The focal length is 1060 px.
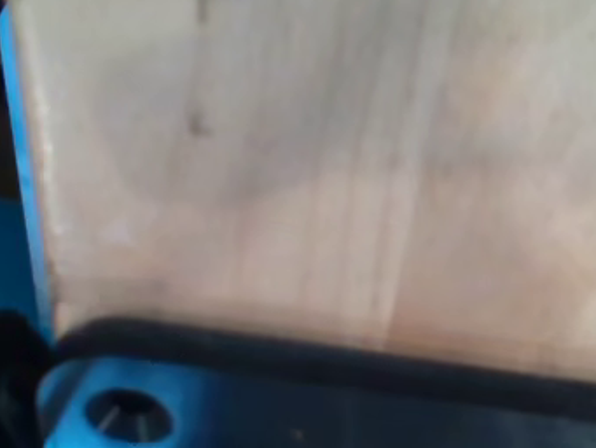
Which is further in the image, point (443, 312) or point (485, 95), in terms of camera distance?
point (443, 312)

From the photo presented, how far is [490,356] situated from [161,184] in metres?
0.047

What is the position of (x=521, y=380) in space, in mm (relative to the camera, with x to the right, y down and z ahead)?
(29, 20, 136)

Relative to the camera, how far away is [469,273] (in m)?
0.126

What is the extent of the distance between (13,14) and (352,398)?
6.1 cm

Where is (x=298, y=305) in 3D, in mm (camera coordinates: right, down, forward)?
(0, 10, 132)

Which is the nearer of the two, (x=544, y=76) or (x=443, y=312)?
(x=544, y=76)

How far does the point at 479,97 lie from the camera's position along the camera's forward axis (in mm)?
109

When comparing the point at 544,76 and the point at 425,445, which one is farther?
the point at 425,445

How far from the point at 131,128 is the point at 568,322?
5.7cm

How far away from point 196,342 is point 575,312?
4.8cm

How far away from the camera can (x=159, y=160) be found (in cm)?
11.9

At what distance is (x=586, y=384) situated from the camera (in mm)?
136

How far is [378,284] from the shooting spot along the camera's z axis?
128 mm

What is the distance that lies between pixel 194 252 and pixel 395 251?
0.079ft

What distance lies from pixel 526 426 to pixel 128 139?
6.2cm

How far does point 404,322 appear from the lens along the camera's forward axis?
0.132 metres

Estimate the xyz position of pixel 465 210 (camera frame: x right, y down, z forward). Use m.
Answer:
(0.019, -0.001, 0.119)

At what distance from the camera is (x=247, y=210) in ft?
0.403

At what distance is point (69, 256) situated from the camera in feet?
0.431

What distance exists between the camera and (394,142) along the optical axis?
0.375 feet
